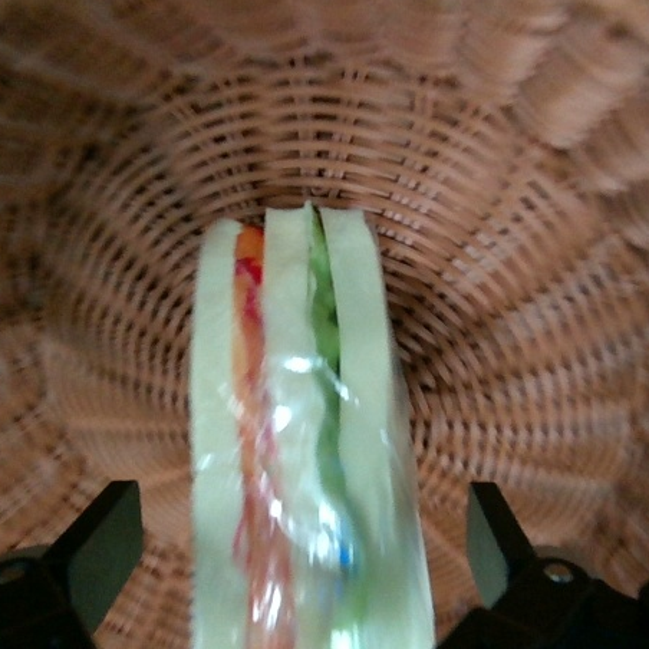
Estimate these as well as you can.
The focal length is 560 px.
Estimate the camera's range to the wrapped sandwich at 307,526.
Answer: Roughly 0.121 metres.
